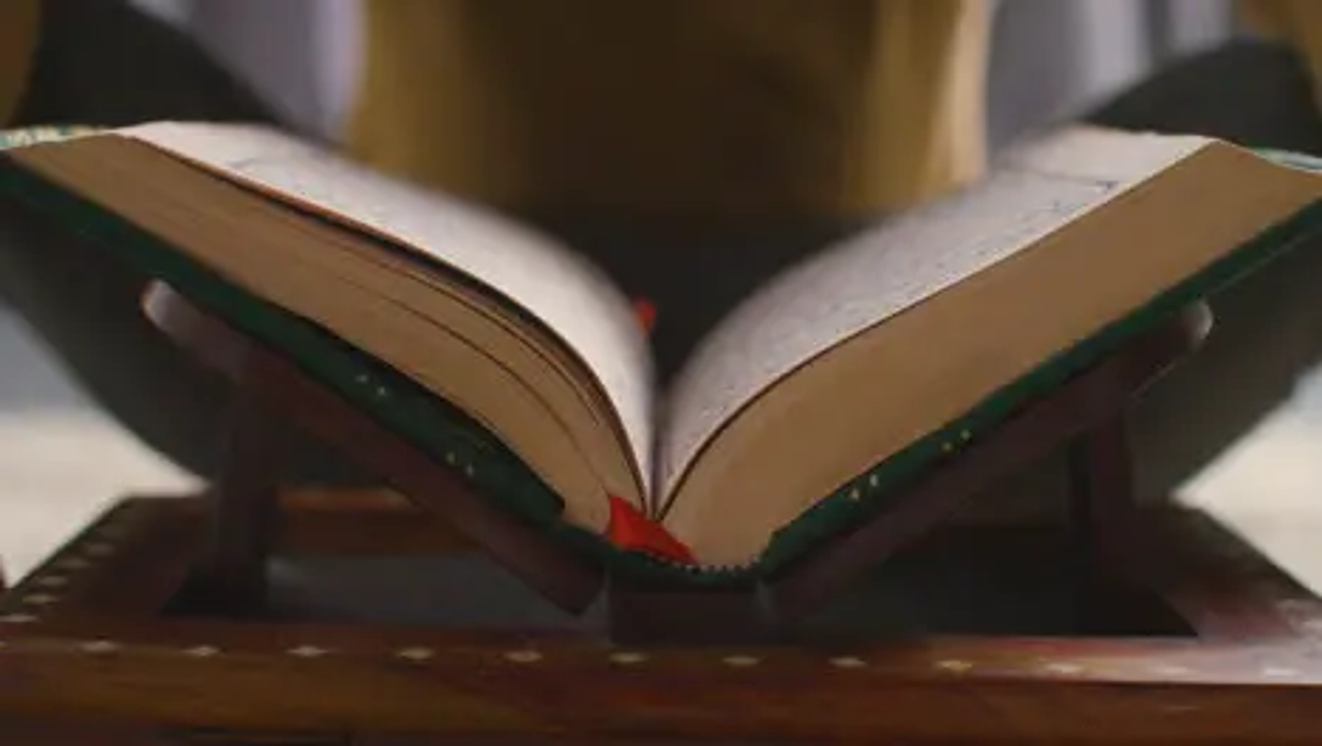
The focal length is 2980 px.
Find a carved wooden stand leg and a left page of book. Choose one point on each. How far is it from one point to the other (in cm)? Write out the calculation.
Carved wooden stand leg: at (241, 518), depth ≈ 79.4 cm
Left page of book: at (444, 247), depth ≈ 75.5 cm
Gap in the image plane ≈ 9.1 cm
Depth gap = 79.4 - 75.5 = 3.9 cm
Straight-line distance = √(gap in the image plane² + depth gap²) = √(9.1² + 3.9²) = 9.9 cm
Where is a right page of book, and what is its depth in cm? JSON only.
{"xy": [899, 275], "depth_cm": 77.0}
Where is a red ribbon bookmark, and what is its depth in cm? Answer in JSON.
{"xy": [642, 535], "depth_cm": 71.6}
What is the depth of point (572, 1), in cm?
105.3
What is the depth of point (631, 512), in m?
0.716
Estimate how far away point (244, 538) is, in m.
0.791
